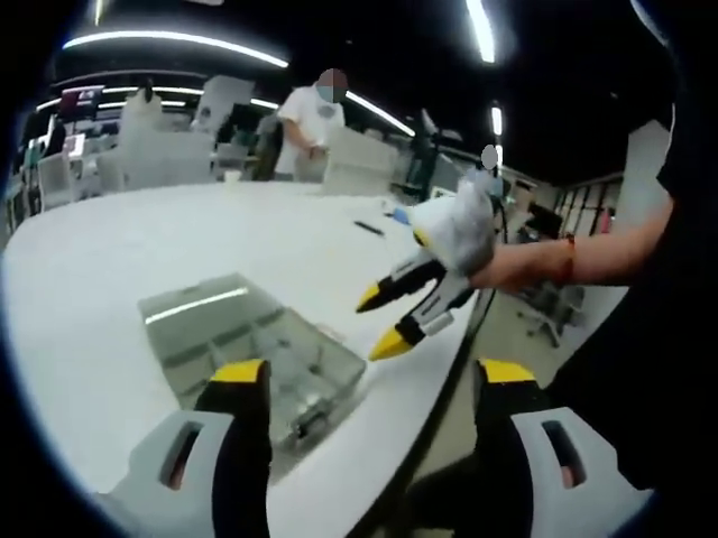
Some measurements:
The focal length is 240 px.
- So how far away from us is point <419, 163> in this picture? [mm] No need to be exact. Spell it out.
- two thousand sixty-seven millimetres
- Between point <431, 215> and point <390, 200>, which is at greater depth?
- point <390, 200>
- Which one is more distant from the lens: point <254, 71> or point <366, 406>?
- point <254, 71>
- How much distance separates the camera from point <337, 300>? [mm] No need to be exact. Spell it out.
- three hundred eighty millimetres
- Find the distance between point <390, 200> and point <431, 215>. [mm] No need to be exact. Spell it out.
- one thousand three hundred eighty-eight millimetres
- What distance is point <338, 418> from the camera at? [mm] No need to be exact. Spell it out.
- one hundred ninety-four millimetres
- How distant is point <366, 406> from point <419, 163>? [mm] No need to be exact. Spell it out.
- two thousand one hundred eighty-seven millimetres
